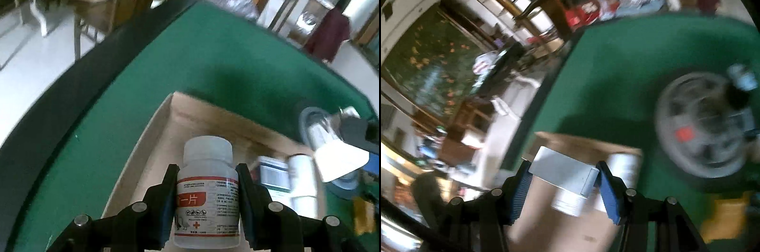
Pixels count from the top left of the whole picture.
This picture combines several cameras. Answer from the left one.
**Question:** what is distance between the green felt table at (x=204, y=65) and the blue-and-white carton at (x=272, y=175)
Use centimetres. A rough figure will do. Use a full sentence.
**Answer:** The real-world distance between the green felt table at (x=204, y=65) and the blue-and-white carton at (x=272, y=175) is approximately 20 centimetres.

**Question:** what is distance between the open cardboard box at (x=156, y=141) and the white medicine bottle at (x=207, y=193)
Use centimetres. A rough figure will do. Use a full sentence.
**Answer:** The real-world distance between the open cardboard box at (x=156, y=141) and the white medicine bottle at (x=207, y=193) is approximately 10 centimetres.

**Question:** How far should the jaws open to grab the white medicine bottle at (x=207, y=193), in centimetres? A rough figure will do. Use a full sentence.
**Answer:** Width-wise, the white medicine bottle at (x=207, y=193) comes in at 3 centimetres.

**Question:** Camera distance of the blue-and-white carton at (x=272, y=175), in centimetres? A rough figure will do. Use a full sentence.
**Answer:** The blue-and-white carton at (x=272, y=175) lies at roughly 16 centimetres from the camera.

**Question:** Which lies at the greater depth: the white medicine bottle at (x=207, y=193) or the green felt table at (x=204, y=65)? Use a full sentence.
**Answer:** Depth comparison of the white medicine bottle at (x=207, y=193) and the green felt table at (x=204, y=65): the farther is the green felt table.

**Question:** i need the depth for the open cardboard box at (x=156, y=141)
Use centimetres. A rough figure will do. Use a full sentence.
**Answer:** In camera coordinates, the open cardboard box at (x=156, y=141) has a depth of 18 centimetres.

